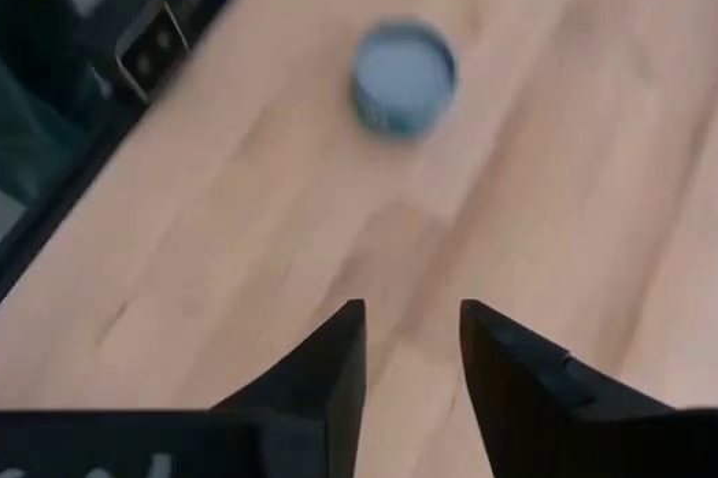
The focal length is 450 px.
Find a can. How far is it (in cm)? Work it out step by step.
Pixel: (404, 74)
Opposite edges: (404, 22), (404, 139)
Span in the image = 139 - 22 = 117 px
Real span ~ 7.1 cm
Depth = focal length * real span / span in the image = 450 * 7.1 / 117 = 27.3 cm
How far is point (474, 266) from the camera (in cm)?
27.3
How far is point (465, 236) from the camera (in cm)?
27.5
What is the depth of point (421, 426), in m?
0.251
